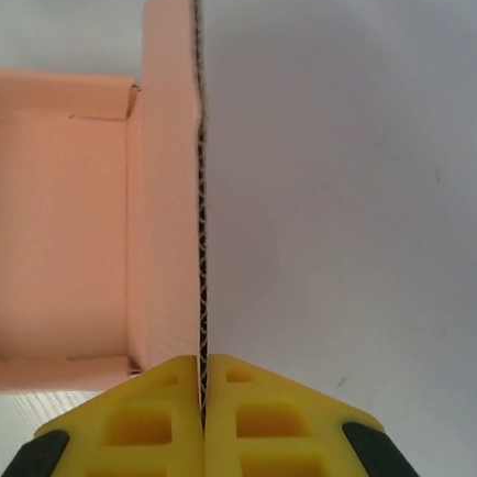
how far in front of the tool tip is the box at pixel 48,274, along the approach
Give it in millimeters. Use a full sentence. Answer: The forward distance from the fingertips along the approach axis to the box at pixel 48,274 is 134 millimeters.
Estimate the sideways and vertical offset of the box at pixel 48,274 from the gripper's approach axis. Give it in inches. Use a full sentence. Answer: In the gripper's own frame, pointing the fingers straight at the box at pixel 48,274 calls for a shift of 3.2 inches to the left and 2.6 inches down.
